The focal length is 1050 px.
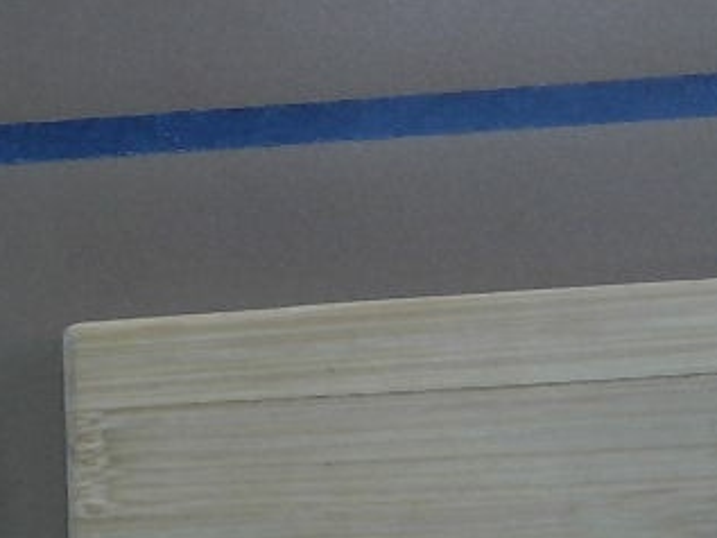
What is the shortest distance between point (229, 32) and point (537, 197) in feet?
0.27

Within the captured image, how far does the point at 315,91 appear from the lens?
250 millimetres

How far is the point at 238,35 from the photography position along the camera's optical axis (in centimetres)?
25.2

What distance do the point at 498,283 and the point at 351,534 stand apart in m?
0.07

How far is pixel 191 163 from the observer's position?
0.25 meters

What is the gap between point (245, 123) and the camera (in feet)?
0.82

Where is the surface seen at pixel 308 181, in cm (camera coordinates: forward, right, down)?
(24.7, -1.2, -2.1)

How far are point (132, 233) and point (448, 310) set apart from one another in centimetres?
7.7

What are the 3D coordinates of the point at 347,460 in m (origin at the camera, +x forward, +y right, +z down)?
(0.222, -0.002, 0.040)

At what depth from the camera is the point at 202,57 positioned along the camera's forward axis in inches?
9.88

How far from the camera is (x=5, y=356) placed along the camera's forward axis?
0.24 meters

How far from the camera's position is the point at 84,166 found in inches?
9.72

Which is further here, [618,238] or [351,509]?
[618,238]

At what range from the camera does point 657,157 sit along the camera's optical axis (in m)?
0.25

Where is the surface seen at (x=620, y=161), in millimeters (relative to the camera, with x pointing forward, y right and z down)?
(249, 60, -25)

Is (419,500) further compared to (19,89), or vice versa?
(19,89)

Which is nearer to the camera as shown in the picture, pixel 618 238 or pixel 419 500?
pixel 419 500

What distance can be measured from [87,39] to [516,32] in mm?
103

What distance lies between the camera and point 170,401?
0.733 ft

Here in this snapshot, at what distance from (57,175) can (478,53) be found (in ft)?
0.34

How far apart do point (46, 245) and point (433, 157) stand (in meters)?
0.09
